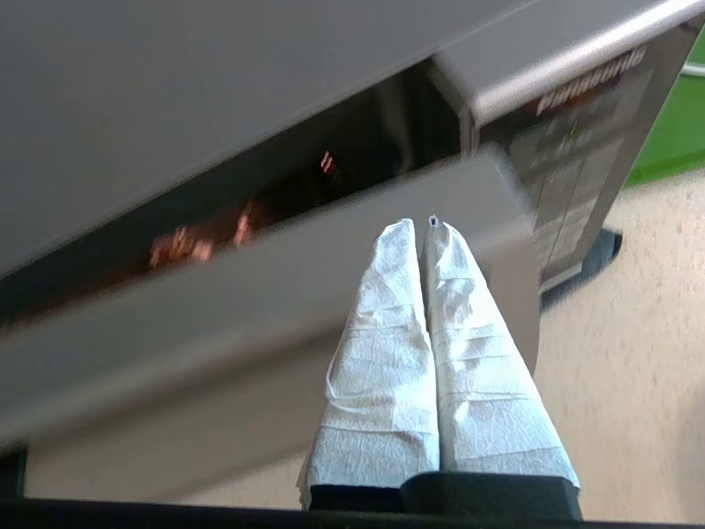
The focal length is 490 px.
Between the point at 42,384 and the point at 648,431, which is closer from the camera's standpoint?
the point at 42,384

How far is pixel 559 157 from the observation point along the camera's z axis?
0.20 m

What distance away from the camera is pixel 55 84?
0.20 metres

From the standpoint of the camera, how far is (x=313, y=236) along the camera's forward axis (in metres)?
0.15

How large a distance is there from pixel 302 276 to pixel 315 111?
0.185ft

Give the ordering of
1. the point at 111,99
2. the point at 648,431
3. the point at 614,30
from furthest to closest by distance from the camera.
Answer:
1. the point at 648,431
2. the point at 111,99
3. the point at 614,30

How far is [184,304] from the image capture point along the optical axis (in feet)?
0.50

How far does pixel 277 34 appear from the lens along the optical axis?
0.590 ft

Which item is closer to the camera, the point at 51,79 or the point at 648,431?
the point at 51,79

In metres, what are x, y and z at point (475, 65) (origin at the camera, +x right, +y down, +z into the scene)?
(0.038, -0.062, 0.153)

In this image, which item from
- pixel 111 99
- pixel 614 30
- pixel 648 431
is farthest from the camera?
pixel 648 431

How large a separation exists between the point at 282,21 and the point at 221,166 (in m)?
0.06

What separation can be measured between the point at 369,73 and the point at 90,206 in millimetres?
105

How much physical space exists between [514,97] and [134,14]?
16.0cm

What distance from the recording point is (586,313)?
15.62 inches

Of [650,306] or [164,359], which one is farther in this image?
[650,306]

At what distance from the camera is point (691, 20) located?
15.4 centimetres

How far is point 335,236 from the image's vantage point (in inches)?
5.76

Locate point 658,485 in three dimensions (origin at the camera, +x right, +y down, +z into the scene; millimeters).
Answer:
(219, 159, 343)

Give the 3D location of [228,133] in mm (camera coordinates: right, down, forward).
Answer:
(-42, -44, 168)

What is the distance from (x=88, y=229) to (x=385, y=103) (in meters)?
0.11

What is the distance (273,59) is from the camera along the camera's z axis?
0.575ft
